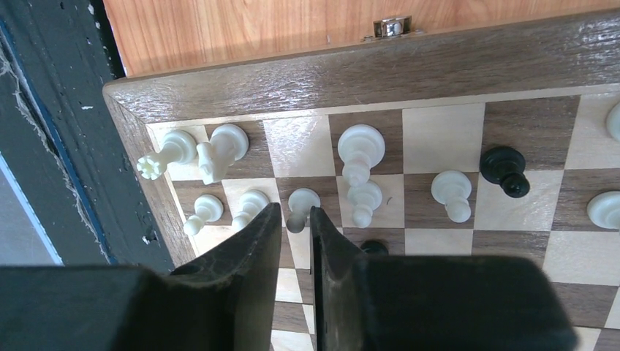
**Is the separation between the cream pawn at pixel (301, 199) and the camera under 240 mm? If something is missing from the image, reply "null".**
yes

